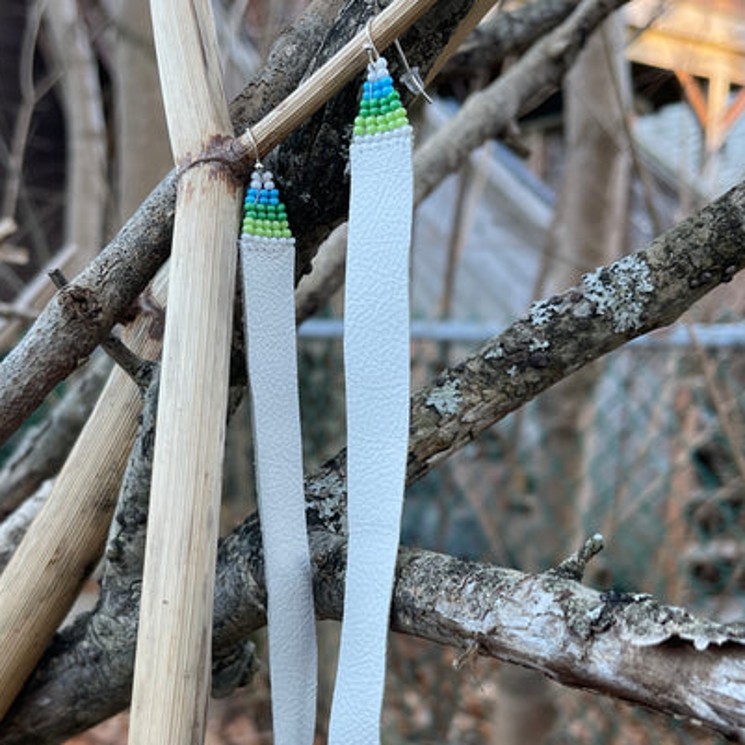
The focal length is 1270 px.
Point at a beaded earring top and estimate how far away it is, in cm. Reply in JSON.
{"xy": [379, 103], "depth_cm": 25.5}
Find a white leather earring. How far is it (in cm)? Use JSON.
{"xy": [370, 515], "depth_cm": 25.7}
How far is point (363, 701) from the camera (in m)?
0.255
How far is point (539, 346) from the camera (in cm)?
28.3
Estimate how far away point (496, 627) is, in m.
0.242
